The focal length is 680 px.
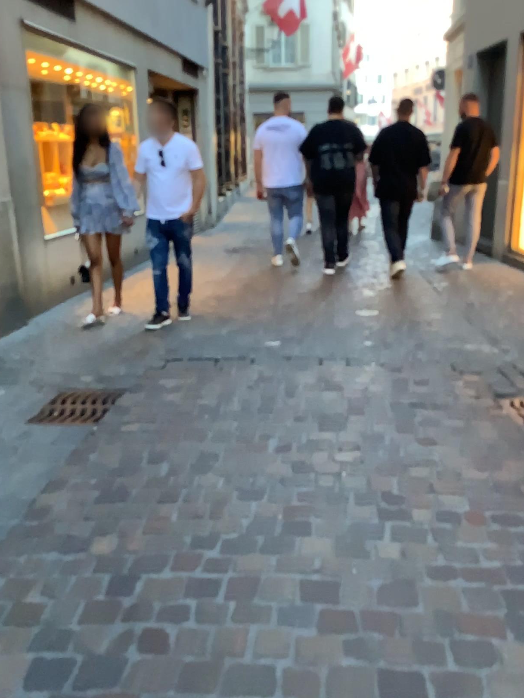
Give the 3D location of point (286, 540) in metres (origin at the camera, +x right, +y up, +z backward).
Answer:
(0.08, -0.63, -2.23)

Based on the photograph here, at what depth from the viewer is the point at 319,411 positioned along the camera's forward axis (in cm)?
336

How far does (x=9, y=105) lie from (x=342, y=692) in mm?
4507

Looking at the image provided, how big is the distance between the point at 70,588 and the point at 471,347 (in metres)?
3.22

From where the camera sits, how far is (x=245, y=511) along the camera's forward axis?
2.42 metres

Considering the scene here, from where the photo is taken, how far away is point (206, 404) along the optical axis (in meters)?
3.50

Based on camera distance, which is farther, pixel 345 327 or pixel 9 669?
pixel 345 327

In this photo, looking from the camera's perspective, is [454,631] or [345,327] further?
[345,327]

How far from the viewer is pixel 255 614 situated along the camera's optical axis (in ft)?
6.14

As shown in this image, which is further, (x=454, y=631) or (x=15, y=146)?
(x=15, y=146)

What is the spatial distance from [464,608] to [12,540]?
1490 mm

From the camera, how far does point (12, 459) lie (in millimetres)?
2970

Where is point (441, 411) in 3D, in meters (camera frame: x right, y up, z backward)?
(0.90, -0.31, -3.37)

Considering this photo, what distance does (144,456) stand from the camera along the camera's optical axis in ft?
9.62

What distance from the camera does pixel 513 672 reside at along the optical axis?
1.65 metres

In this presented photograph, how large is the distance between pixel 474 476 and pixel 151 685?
5.06ft

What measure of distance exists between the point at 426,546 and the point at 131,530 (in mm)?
982

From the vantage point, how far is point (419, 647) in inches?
68.3

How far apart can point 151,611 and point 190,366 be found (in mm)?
2318

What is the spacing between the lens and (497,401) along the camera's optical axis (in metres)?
3.50

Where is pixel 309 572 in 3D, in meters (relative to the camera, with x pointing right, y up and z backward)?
(0.14, -0.67, -2.05)
